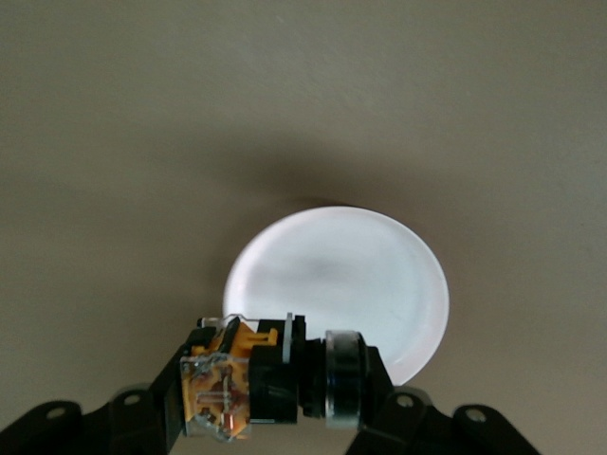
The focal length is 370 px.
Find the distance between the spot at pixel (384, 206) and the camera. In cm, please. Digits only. 29.8
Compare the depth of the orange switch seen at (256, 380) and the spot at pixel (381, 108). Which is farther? spot at pixel (381, 108)
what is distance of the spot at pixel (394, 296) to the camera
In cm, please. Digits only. 31.8
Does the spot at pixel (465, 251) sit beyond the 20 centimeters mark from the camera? Yes.
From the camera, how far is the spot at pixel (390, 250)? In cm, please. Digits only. 30.4
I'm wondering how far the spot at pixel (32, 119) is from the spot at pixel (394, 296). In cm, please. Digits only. 32.4
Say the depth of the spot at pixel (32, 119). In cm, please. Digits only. 28.2
